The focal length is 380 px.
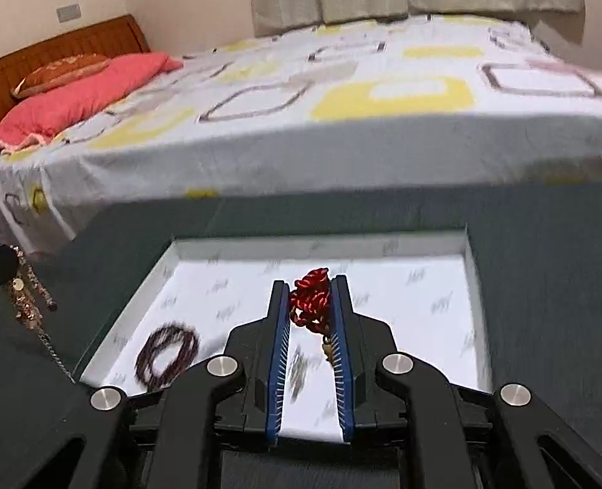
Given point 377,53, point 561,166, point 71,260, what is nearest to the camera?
point 561,166

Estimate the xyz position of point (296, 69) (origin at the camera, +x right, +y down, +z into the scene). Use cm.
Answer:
(-1.4, -46.3, 94.1)

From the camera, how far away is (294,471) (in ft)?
0.748

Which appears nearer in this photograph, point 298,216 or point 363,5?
point 298,216

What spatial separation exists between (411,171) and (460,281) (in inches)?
8.90

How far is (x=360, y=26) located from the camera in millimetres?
1497

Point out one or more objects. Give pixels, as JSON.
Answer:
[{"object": "dark bead bracelet", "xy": [168, 353]}, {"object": "red cord bracelet", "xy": [313, 300]}, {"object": "gold chain necklace", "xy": [26, 303]}]

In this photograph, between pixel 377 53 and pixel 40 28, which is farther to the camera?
pixel 40 28

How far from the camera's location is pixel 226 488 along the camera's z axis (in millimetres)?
224

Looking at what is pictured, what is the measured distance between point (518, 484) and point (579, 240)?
0.392 metres

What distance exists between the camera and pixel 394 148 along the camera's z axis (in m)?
0.506

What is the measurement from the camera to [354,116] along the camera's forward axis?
525 mm

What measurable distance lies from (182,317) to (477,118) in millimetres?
435

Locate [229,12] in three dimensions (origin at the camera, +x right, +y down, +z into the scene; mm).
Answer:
(-407, -1258, 1788)

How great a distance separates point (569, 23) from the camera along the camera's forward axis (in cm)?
128.4

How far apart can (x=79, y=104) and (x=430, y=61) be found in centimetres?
116.9

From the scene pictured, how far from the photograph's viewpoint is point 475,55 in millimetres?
753

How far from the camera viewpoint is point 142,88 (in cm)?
137.9
